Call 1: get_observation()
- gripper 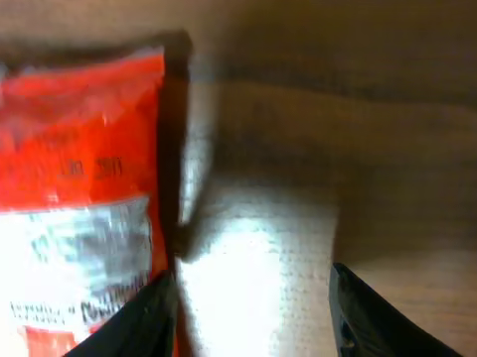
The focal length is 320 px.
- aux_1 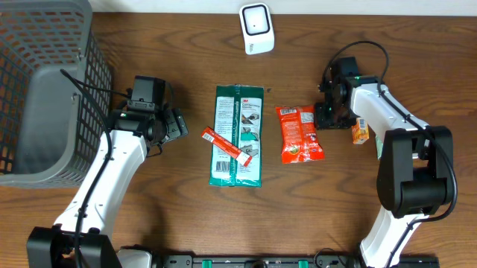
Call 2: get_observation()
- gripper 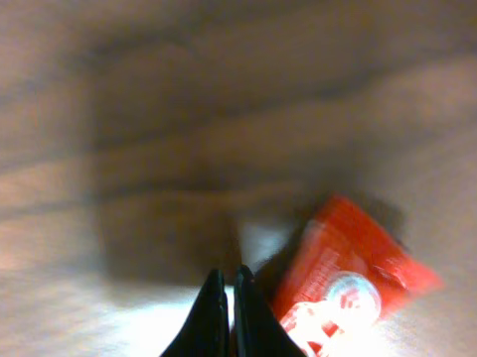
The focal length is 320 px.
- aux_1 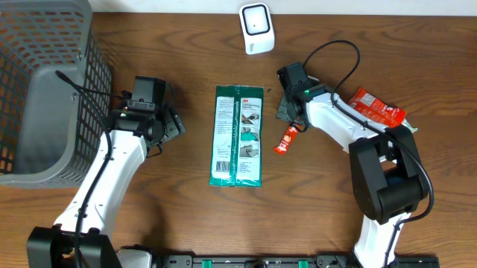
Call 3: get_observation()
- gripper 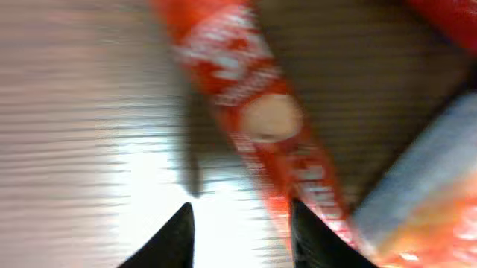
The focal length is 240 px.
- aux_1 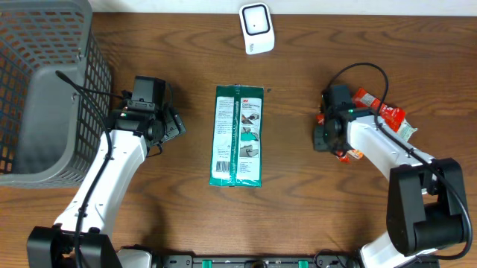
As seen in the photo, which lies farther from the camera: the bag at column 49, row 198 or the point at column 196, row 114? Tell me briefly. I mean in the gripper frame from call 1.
The point at column 196, row 114.

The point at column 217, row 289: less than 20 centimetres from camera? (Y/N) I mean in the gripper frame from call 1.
Y

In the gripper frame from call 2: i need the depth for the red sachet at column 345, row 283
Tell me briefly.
Depth: 10 centimetres.

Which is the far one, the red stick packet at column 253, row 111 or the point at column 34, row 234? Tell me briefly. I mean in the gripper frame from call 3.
The point at column 34, row 234.

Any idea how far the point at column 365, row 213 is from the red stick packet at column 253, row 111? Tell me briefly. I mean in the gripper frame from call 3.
7 centimetres or so.

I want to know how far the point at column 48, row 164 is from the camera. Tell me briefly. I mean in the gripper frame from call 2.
The depth is 9 centimetres.

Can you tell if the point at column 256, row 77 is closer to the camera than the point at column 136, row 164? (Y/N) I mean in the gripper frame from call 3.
Y

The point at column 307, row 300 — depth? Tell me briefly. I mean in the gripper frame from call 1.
I'd say 11 centimetres.

